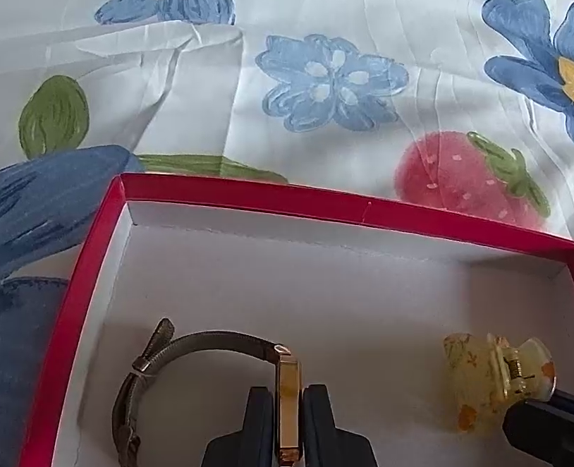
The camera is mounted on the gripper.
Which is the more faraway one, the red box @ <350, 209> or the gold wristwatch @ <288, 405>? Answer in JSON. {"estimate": "red box"}
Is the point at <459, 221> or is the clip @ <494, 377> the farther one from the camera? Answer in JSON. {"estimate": "point at <459, 221>"}
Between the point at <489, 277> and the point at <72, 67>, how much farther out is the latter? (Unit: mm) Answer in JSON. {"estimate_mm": 78}
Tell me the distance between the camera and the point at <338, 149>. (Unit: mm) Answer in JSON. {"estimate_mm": 266}
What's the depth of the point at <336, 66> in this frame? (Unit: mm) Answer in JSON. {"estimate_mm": 304}
